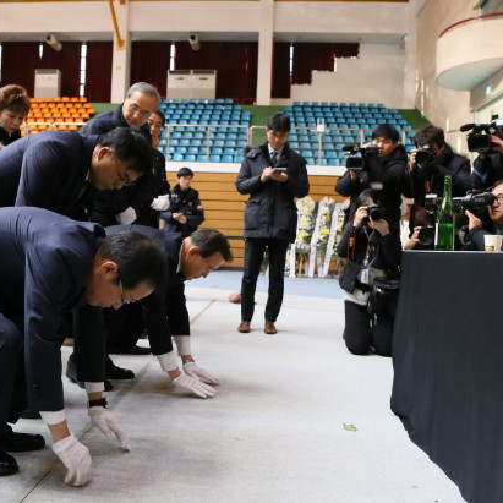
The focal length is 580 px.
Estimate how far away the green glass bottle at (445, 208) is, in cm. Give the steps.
Edges: (446, 175), (445, 250)
True size ≈ 28.7 cm
Size in pixels = √((446 - 445)² + (250 - 175)²) = 75 px
Depth = focal length × true size / size in pixels = 580 × 28.7 / 75 = 221.9 cm
